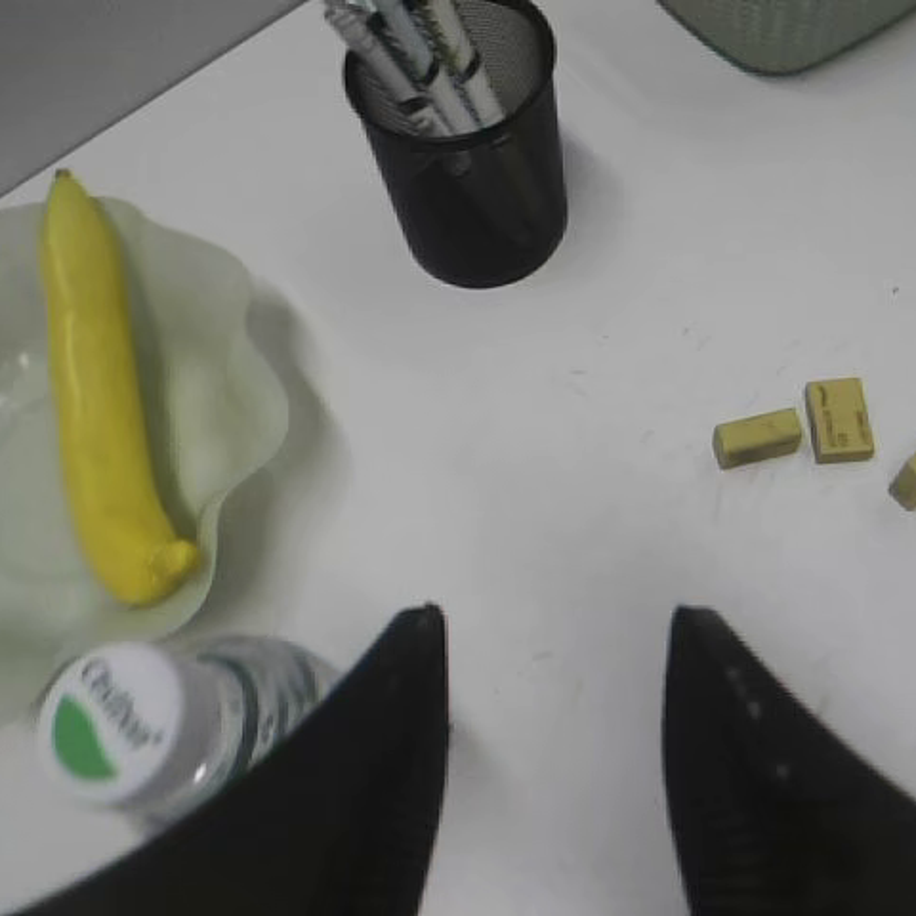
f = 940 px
Input: Suppose a person claims the banana is farther from the lens than the bottle at pixel <147, 726>. Is that person right or wrong?
A: right B: wrong
Output: A
Input: For someone looking through this camera's viewfinder, is the banana on their right or left?
A: right B: left
Output: B
Input: If the camera had to dodge the bottle at pixel <147, 726>, which way should it dodge, right or left?
A: left B: right
Output: B
Input: Imagine wiping the image blank with a sideways stroke beginning at the right border. Does the banana vanish ahead of the centre point?
A: yes B: no
Output: B
Input: If the photo were read like a map with north at the top, which of the bottle at pixel <147, 726> or the banana would be further north?
A: the banana B: the bottle
Output: A
Input: Trimming the image upward from its lower edge, which of the banana or the bottle at pixel <147, 726> is the last to be trimmed off?
A: the banana B: the bottle
Output: A
